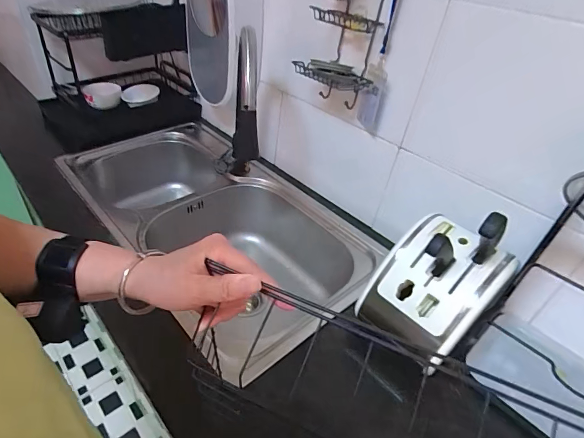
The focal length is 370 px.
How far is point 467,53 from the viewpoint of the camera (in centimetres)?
63.5

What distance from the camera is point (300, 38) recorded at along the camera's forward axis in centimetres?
75.7

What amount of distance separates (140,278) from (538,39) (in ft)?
2.174

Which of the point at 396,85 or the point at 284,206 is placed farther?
the point at 284,206

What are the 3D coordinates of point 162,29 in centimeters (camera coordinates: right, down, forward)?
(-33.8, -49.3, 94.8)

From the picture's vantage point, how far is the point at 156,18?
0.936 metres

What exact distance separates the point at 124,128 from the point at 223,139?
0.997ft

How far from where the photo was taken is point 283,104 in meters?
0.865

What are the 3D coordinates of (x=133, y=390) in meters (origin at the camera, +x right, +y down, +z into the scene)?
(-0.531, 0.573, 1.206)

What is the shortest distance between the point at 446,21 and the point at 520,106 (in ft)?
0.704

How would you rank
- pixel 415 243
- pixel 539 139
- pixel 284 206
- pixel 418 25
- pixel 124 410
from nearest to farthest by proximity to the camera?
pixel 415 243
pixel 418 25
pixel 539 139
pixel 284 206
pixel 124 410

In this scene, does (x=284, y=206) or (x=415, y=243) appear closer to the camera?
(x=415, y=243)

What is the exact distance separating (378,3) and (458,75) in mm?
192

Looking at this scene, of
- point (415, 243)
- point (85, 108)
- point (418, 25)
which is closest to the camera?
point (415, 243)

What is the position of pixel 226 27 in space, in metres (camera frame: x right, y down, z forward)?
(-0.173, -0.504, 0.972)

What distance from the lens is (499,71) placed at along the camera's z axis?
656 millimetres

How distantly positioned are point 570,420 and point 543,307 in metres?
0.184

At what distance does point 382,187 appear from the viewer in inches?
32.24

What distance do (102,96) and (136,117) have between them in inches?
4.19

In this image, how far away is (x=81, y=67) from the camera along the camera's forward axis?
111.4 centimetres

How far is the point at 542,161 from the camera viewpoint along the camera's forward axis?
0.755 m

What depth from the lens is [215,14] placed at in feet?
3.130

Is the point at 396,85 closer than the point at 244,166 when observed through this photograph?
Yes
